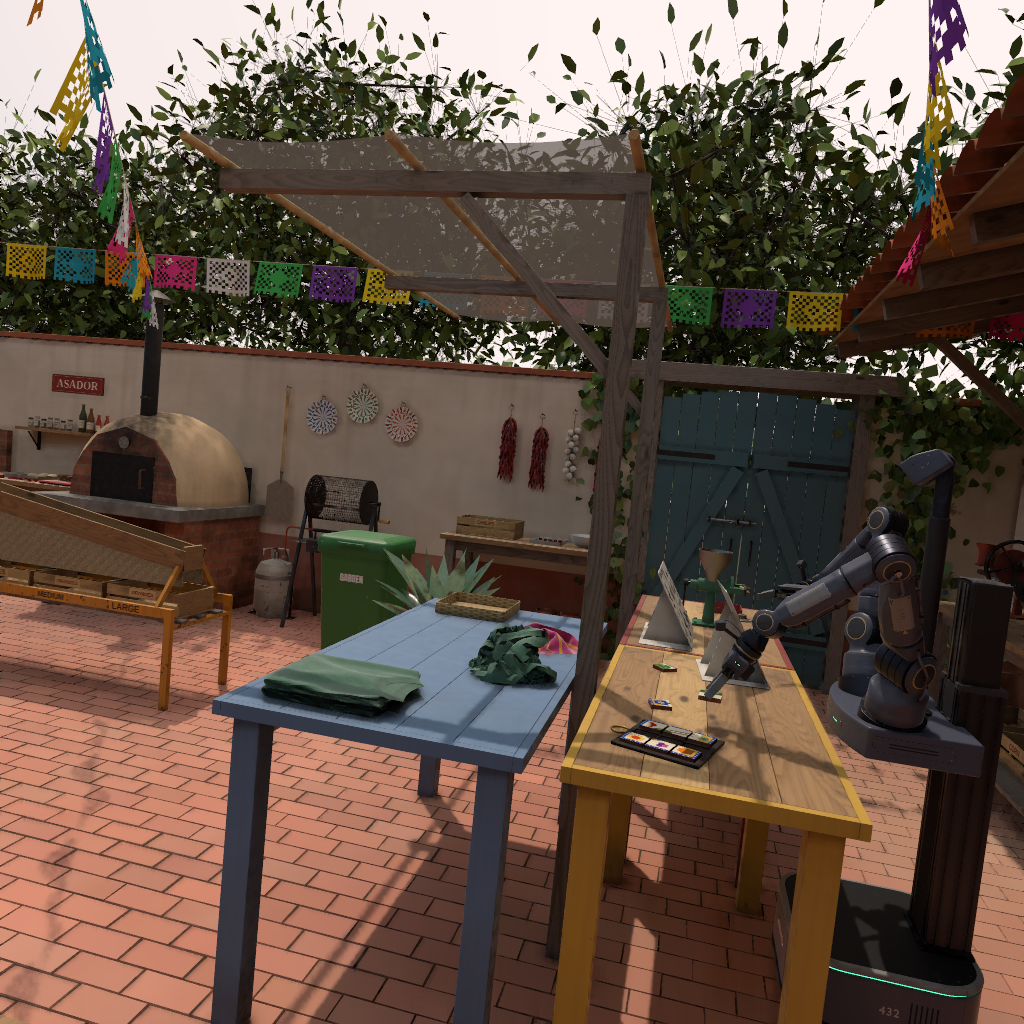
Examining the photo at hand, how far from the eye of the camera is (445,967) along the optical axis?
216.6 centimetres

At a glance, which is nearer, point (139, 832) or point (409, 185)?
point (409, 185)

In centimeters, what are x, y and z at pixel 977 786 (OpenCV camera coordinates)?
(120.9, 71.3, 199.8)

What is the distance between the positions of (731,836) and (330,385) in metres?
4.630

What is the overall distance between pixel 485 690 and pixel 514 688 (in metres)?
0.089

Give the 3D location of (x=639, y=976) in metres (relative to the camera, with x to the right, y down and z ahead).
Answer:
(0.366, 1.334, 2.209)

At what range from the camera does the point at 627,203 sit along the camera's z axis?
6.902 feet

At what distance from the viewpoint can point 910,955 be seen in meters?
2.013

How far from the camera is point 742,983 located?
2.223m

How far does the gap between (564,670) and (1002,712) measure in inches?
45.54

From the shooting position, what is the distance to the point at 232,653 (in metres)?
5.028

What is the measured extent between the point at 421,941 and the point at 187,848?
36.82 inches

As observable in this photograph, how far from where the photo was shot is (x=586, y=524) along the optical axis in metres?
5.874

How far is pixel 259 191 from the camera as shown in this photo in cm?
239.8

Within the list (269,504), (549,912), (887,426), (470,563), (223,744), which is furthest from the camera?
(269,504)

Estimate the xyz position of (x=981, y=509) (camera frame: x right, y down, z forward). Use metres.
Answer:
(3.195, -0.017, 5.233)

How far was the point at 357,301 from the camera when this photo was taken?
7912mm

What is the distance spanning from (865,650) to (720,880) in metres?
1.114

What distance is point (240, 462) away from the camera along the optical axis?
20.890 feet

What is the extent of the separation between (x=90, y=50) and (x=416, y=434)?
4585 millimetres

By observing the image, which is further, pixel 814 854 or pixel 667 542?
pixel 667 542

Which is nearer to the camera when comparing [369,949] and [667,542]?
[369,949]

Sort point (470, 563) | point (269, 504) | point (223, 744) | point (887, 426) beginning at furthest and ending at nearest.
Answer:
point (269, 504)
point (470, 563)
point (887, 426)
point (223, 744)
